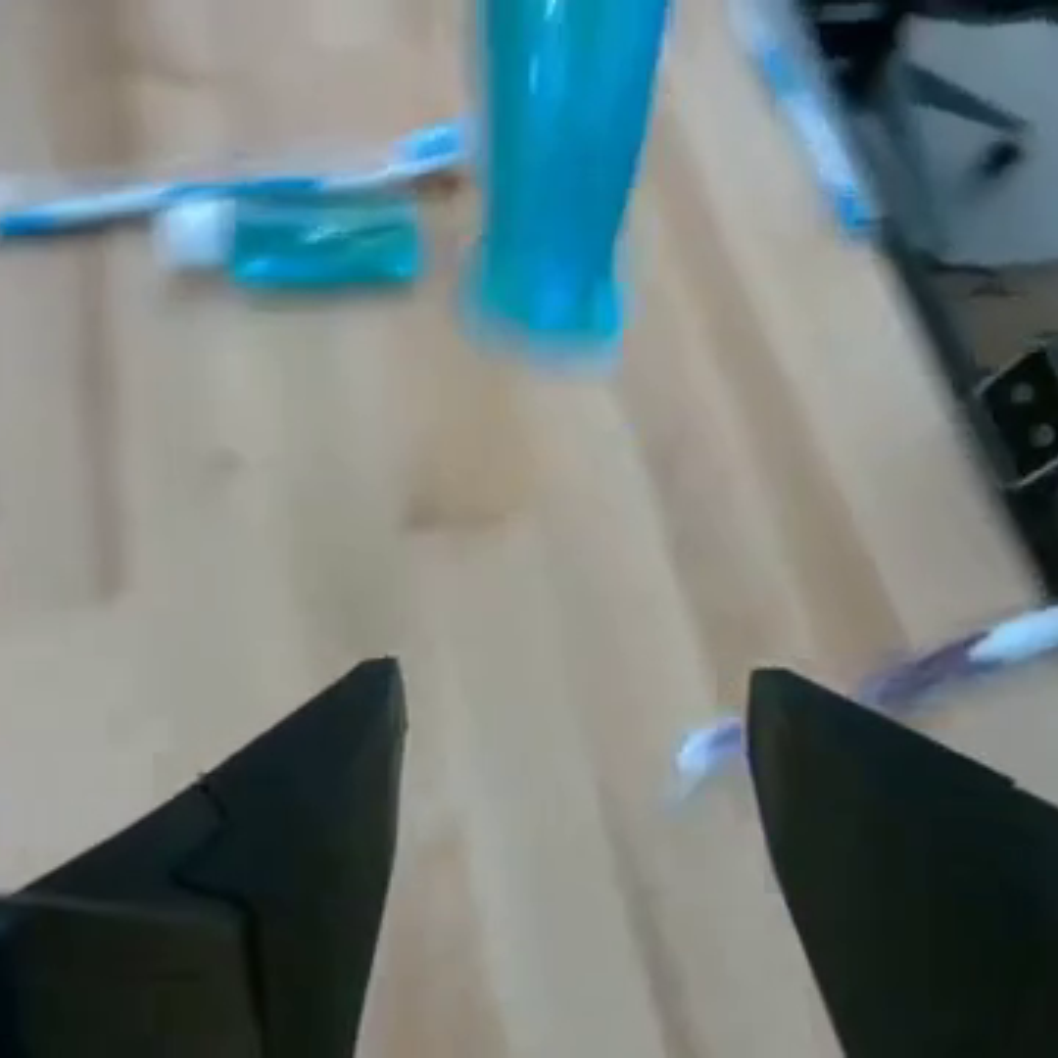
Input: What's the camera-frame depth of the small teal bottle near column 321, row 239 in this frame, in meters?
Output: Roughly 0.346 meters.
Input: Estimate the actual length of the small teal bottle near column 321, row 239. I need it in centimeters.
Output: Roughly 9.7 centimeters.
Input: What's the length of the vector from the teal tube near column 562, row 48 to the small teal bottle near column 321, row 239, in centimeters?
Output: Roughly 22.3 centimeters.
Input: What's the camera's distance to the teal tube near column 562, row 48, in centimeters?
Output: Roughly 13.8 centimeters.
